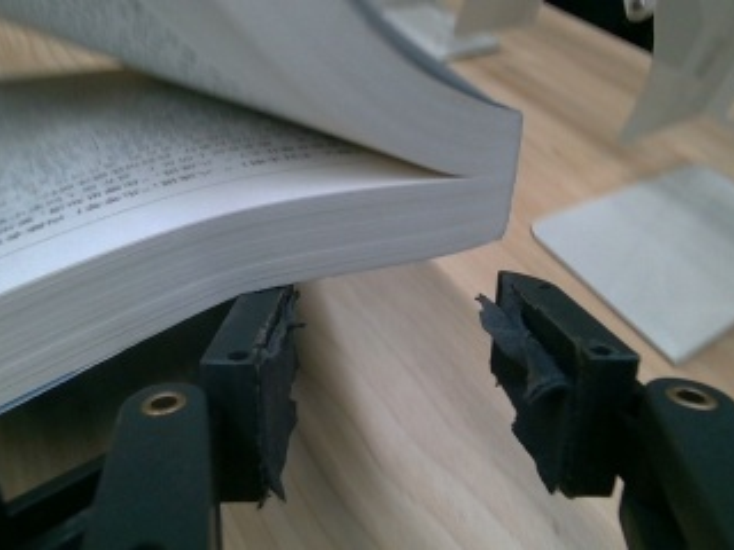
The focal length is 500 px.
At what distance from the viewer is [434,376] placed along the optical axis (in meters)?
0.17

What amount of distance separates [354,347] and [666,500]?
0.398 ft

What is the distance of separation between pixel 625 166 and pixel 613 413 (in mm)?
245

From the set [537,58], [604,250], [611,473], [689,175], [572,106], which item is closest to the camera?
[611,473]

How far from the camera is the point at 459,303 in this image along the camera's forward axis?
0.643 feet

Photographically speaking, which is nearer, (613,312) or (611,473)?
(611,473)

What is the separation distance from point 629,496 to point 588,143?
0.26 meters

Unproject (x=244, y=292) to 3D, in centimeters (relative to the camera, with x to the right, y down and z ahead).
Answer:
(-2.5, 0.4, 10.2)

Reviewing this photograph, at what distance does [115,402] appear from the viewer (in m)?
0.15

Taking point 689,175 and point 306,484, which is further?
point 689,175

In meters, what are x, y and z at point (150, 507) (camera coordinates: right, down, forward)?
(-0.022, 0.023, 0.049)

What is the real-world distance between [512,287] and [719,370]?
0.14 m

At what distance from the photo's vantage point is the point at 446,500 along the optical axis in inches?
5.70

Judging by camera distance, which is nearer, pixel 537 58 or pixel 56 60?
pixel 56 60

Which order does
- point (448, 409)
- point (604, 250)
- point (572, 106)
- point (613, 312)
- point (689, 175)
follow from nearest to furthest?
point (448, 409) < point (613, 312) < point (604, 250) < point (689, 175) < point (572, 106)

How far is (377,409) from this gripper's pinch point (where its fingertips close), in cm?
6.1

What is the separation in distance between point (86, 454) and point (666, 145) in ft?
1.08

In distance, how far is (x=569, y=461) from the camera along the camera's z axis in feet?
0.25

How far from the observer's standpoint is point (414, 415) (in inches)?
6.36

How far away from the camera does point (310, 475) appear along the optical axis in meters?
0.14

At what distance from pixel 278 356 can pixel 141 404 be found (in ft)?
0.07

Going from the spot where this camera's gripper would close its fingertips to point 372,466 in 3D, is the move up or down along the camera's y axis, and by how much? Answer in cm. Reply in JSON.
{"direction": "down", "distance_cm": 5.1}

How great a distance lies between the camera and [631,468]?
0.232 feet

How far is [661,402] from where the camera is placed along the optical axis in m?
0.07

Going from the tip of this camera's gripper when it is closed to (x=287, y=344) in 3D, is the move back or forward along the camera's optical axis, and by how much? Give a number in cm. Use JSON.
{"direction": "back", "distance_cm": 2.3}

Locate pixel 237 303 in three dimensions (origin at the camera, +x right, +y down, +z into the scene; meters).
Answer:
(-0.025, 0.005, 0.095)

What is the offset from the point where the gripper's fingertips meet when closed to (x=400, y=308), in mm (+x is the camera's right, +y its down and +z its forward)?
(7, 6, 78)
